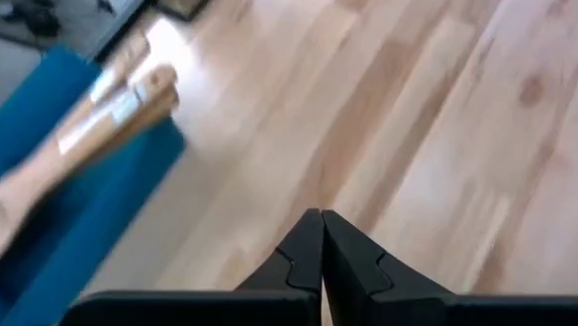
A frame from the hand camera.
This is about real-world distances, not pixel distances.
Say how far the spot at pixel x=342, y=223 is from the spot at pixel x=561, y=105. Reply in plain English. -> Somewhere around 0.327 m.
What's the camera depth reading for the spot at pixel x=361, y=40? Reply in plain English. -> 0.369 m from the camera.
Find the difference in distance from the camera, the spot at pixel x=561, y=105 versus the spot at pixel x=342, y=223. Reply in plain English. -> 0.210 m.
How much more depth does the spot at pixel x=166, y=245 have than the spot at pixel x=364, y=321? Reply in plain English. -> 0.260 m farther.
